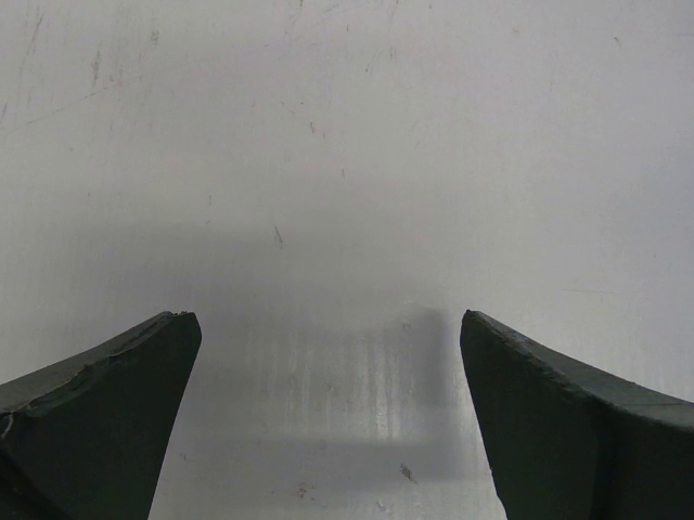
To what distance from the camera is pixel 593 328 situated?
18.0cm

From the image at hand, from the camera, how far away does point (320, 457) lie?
160 millimetres

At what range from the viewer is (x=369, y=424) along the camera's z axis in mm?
165

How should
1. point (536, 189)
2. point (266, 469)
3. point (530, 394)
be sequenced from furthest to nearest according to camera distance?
point (536, 189) > point (266, 469) > point (530, 394)

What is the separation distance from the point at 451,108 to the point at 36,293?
0.591ft

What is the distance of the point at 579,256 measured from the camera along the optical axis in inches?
7.42

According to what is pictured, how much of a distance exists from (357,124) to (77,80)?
11.9cm

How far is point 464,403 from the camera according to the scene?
170 mm

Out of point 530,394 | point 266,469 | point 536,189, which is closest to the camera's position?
point 530,394

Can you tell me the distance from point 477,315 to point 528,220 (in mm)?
70

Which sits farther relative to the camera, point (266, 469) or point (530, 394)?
point (266, 469)

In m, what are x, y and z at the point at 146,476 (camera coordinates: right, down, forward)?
(-0.048, 0.052, 0.109)

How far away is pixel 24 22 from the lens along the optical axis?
19.9 cm

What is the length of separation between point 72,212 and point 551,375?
173mm

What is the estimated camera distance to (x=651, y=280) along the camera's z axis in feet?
0.616

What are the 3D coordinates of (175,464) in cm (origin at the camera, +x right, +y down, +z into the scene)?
(-5.8, 6.9, 15.5)

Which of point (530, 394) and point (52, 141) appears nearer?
point (530, 394)

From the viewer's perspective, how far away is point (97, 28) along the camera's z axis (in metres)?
0.201

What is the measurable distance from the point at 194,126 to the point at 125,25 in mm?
61

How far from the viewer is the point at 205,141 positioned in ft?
0.621

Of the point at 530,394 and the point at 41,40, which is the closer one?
the point at 530,394

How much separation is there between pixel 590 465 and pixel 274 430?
108 mm

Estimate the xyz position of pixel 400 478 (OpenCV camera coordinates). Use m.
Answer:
(0.018, 0.075, 0.161)
